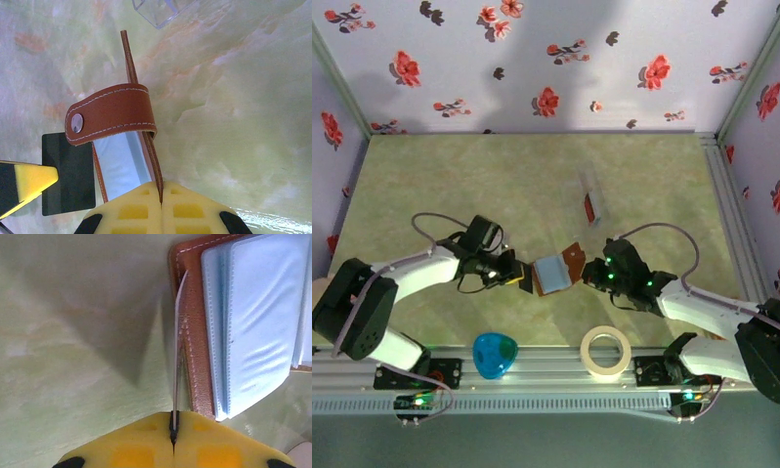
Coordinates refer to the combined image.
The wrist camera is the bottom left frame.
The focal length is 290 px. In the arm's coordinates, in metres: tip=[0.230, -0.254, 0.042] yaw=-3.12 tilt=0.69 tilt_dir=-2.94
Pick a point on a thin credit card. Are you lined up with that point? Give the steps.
Thin credit card: at (176, 356)
Going straight down, the gripper lands at: (126, 368)
Offset right in the picture: about 0.022 m
Offset up in the picture: about 0.001 m
Picture right, in the arm's axes = (cos(yaw), sin(yaw)) = (cos(-3.12), sin(-3.12)) = (-1.000, -0.022)
Picture up, in the arm's axes = (-sin(yaw), cos(yaw)) = (0.022, -1.000)
Move = offset right * picture right + offset up * picture up = 0.022 * (-1.000, -0.022) + 0.001 * (0.022, -1.000) = (-0.022, -0.001) m
Target = tip + move = (0.230, -0.254) + (-0.022, -0.001) = (0.208, -0.255) m
Length of the move = sqrt((-0.022)^2 + (-0.001)^2) = 0.022 m
Lined up (within 0.02 m)? 0.022 >= 0.02, so no
